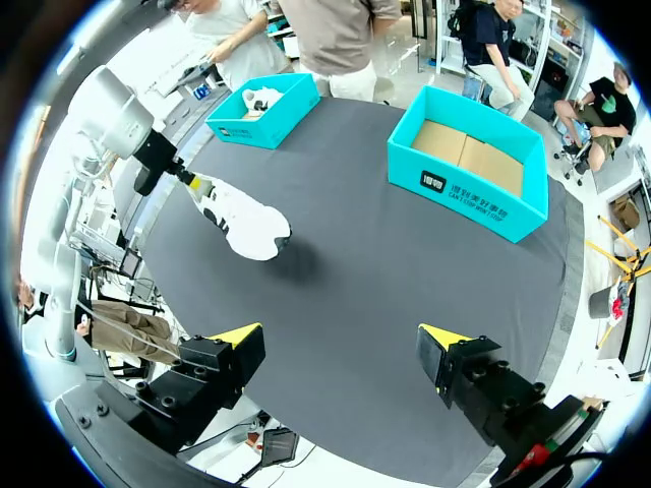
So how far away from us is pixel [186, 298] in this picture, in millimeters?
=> Estimated at 538 mm.
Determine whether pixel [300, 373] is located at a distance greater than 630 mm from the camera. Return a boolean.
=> false
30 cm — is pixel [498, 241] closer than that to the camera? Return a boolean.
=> false
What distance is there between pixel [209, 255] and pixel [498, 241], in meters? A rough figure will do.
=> About 0.80 m, straight-line.
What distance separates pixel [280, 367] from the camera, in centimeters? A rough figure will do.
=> Depth: 43 cm.
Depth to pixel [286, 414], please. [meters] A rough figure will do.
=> Depth: 0.39 m.
